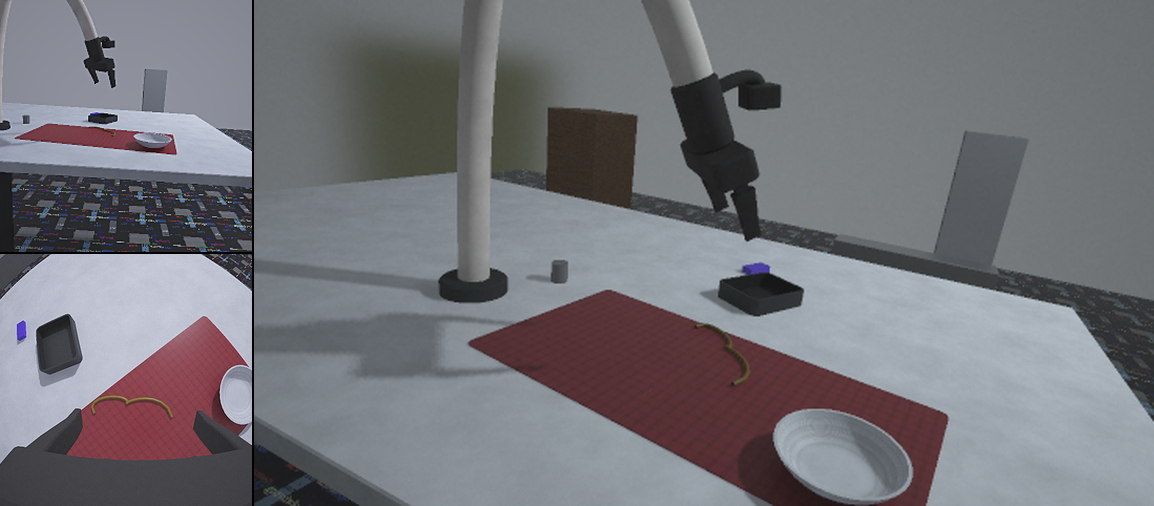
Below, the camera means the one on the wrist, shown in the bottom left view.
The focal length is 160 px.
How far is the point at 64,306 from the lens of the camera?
0.351 metres

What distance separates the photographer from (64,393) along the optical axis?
308mm

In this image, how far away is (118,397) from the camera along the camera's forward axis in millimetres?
290

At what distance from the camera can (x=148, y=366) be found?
0.302 m

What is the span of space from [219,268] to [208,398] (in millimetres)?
406

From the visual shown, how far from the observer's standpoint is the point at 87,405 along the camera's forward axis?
298 mm

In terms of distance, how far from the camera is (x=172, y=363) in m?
0.299

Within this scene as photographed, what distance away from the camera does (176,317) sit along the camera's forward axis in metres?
0.319

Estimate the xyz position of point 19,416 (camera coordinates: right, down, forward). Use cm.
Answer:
(-24.9, 8.4, 30.8)

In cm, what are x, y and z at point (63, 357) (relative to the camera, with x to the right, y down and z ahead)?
(-13.3, -4.9, 32.0)

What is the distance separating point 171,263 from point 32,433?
0.566m

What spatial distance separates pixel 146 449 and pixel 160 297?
0.329 meters

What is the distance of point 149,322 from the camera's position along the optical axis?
321mm

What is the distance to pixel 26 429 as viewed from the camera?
301 millimetres

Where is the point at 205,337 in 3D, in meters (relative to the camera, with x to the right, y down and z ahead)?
(0.169, -0.091, 0.303)
